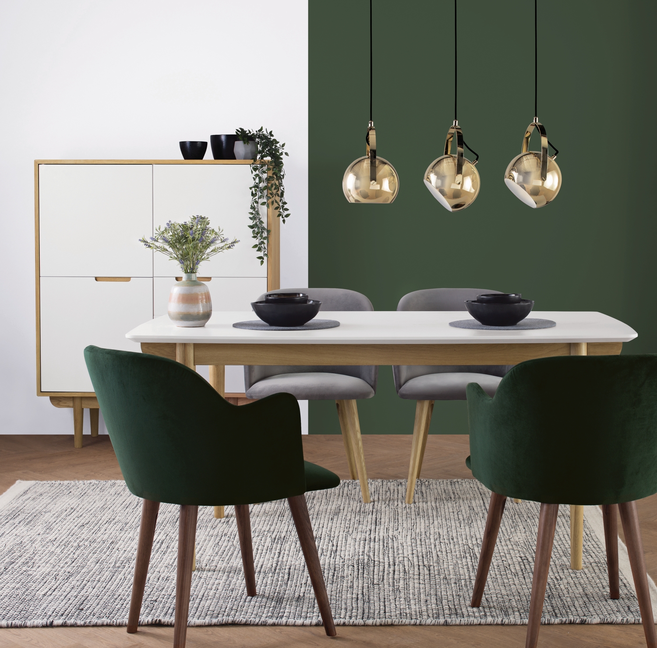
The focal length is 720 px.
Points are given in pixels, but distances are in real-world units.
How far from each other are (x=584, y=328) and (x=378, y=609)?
112 centimetres

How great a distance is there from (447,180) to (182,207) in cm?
192

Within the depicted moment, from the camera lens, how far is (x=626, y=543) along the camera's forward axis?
1875mm

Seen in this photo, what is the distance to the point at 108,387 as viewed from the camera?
1.80m

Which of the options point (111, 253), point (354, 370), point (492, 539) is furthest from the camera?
point (111, 253)

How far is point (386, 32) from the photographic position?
4125 millimetres

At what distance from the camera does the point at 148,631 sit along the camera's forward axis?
202 cm

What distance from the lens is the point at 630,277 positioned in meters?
4.20

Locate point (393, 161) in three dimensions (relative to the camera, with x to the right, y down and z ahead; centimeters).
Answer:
(38, -95, 422)

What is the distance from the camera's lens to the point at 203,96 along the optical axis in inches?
165

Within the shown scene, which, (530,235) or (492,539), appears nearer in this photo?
(492,539)

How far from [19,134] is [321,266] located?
1909 mm

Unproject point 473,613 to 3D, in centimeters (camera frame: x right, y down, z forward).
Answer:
(42, 84, 209)

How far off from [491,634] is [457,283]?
2543 mm

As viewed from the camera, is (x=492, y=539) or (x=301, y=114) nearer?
(x=492, y=539)

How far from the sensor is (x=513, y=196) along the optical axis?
4.15m

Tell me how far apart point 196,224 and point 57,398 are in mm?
2035

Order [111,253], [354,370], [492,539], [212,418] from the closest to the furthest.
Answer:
1. [212,418]
2. [492,539]
3. [354,370]
4. [111,253]

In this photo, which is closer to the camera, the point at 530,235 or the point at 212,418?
the point at 212,418

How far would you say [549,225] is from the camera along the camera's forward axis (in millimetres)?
4203

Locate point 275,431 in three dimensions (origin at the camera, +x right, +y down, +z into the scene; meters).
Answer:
(-0.13, 0.26, 1.77)

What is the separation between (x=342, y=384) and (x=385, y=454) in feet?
3.40

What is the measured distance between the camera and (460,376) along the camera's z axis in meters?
3.12
